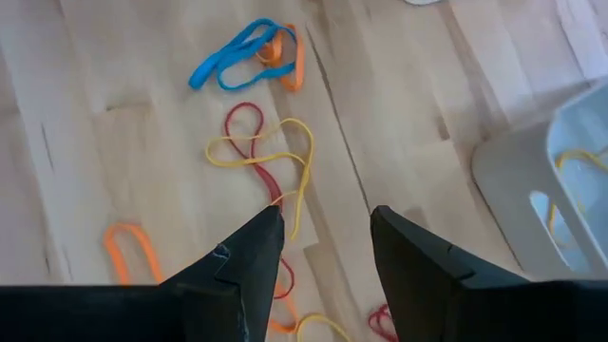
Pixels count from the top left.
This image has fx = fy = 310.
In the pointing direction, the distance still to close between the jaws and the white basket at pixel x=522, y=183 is 9 cm.
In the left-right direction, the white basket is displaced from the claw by 13 cm right.
